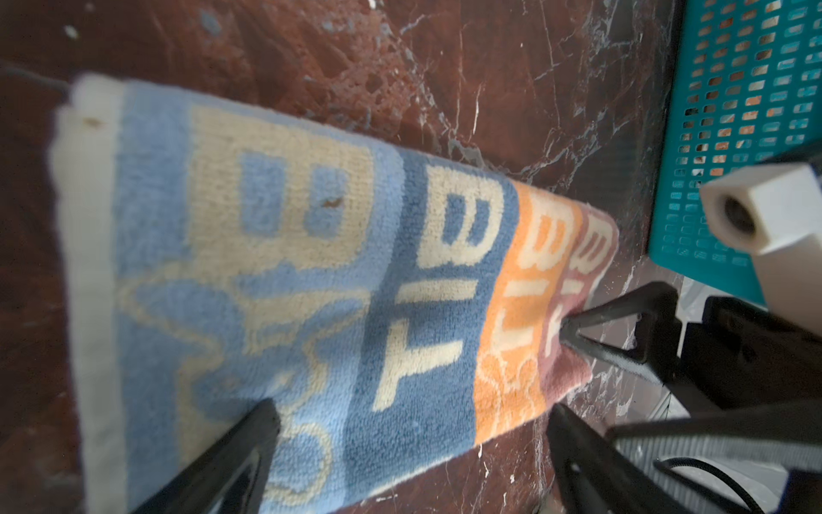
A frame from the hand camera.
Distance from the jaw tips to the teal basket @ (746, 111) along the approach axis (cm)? 20.4 centimeters.
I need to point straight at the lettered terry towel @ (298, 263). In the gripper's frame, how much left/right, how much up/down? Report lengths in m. 0.033 meters left and 0.047 meters up.
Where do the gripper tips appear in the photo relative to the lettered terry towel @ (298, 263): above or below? Below.
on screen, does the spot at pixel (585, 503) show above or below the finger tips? Below.
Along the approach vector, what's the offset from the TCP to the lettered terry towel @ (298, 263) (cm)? 1.6 centimeters.
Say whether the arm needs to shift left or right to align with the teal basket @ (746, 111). Right.
